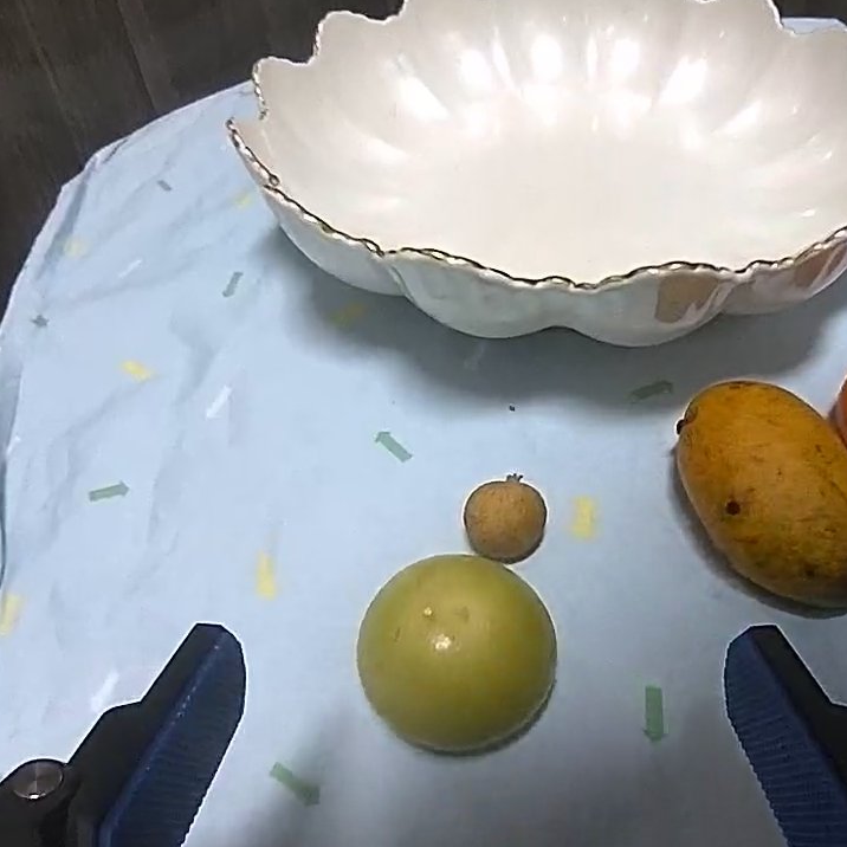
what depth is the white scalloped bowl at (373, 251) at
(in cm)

Maybe 20.4 centimetres.

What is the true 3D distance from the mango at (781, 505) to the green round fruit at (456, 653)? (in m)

About 0.091 metres apart.

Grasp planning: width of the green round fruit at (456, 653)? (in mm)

Looks like 46 millimetres.

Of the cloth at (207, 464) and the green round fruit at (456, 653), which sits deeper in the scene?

the cloth

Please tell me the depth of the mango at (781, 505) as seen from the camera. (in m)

Depth: 0.175 metres.

